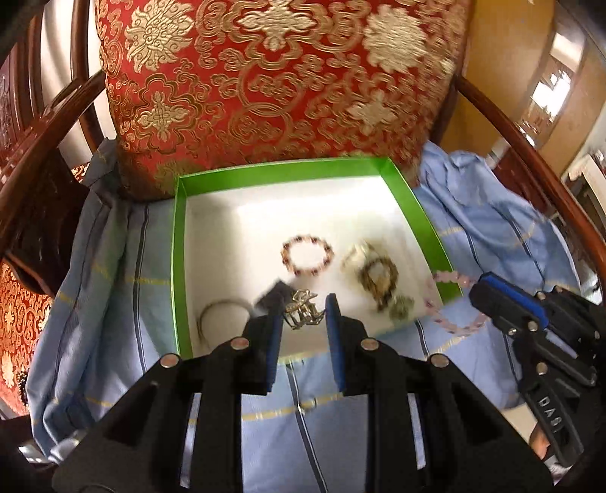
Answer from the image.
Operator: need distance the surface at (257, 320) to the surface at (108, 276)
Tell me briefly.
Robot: Just about 0.212 m.
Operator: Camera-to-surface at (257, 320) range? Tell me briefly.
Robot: It's 0.097 m away.
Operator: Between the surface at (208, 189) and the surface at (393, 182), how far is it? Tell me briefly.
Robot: ~0.243 m
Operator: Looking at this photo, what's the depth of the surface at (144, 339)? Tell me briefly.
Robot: Around 0.195 m.
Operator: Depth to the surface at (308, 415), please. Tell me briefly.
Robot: It's 0.188 m away.
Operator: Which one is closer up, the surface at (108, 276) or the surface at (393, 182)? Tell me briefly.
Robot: The surface at (108, 276), it seems.
